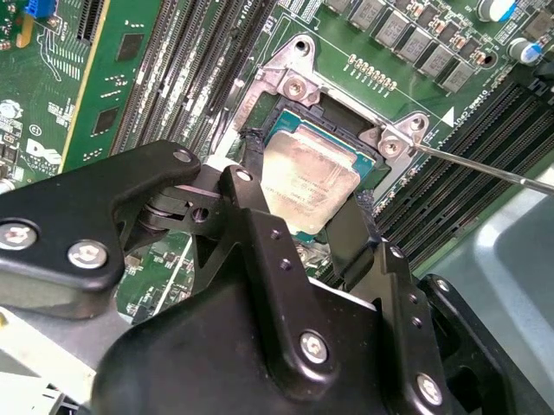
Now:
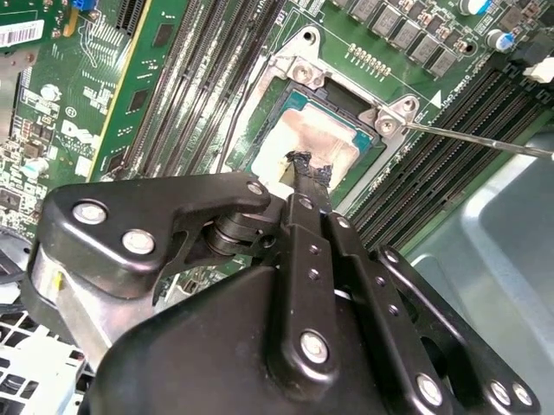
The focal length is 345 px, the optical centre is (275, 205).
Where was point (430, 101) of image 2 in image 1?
[441, 119]
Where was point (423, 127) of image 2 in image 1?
[432, 151]
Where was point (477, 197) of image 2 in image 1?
[492, 223]
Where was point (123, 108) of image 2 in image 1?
[86, 130]
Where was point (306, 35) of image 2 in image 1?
[299, 45]
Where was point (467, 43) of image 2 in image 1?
[485, 54]
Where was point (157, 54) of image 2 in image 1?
[124, 68]
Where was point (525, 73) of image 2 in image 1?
[552, 89]
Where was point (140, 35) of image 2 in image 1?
[98, 48]
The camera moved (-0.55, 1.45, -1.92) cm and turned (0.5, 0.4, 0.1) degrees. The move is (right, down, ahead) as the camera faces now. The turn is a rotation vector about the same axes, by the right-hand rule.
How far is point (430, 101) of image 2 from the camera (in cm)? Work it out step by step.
Same point in image 1: (441, 119)
Lens distortion: small
Without the rotation = (441, 119) rotated by (-0.5, -0.4, -0.1) degrees = (438, 122)
Parallax in y = 122 - 101 = 21 px
Pixels from centre = 122 - 205 = -83 px
Depth = (focal length · move down - pixels from centre · move ahead) / parallax = (345 · 1.45 - (-83) · (-1.92)) / 21 = (500.25 - 159.36) / 21 = 340.89 / 21 = 16.2 cm
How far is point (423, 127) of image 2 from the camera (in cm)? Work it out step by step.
Same point in image 1: (432, 151)
Lens distortion: small
Without the rotation = (432, 151) rotated by (-0.5, -0.4, -0.1) degrees = (429, 154)
Parallax in y = 154 - 127 = 27 px
Pixels from centre = 154 - 205 = -51 px
Depth = (focal length · move down - pixels from centre · move ahead) / parallax = (345 · 1.45 - (-51) · (-1.92)) / 27 = (500.25 - 97.92) / 27 = 402.33 / 27 = 14.9 cm
